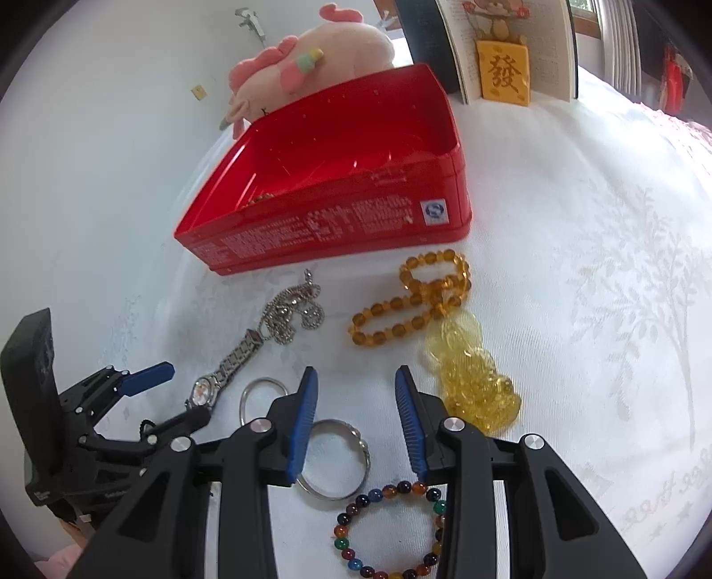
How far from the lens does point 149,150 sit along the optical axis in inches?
33.22

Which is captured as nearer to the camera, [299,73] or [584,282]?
[584,282]

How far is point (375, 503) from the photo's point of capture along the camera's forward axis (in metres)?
0.117

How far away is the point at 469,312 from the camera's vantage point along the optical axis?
14.7cm

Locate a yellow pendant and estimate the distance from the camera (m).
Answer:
(471, 374), 0.131 m

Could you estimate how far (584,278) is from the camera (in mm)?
125

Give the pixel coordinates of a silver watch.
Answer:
(205, 392)

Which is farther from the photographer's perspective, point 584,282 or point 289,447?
point 584,282

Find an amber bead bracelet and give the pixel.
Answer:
[413, 298]

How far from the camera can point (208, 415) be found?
16.0 centimetres

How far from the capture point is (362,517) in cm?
11.5

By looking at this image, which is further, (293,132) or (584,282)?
(293,132)

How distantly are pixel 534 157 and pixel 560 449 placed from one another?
0.229m

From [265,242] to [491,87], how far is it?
34.2cm

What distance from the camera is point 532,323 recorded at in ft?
0.424

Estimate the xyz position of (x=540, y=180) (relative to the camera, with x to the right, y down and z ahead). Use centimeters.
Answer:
(15.0, -10.1, 16.8)

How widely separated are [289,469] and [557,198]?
0.231 m

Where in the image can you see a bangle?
(334, 458)

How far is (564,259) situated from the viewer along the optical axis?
0.135 m

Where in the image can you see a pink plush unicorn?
[311, 58]

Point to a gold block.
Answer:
[505, 58]

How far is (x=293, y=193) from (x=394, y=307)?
0.094 meters

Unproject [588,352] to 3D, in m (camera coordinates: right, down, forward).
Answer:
(0.127, 0.027, 0.107)
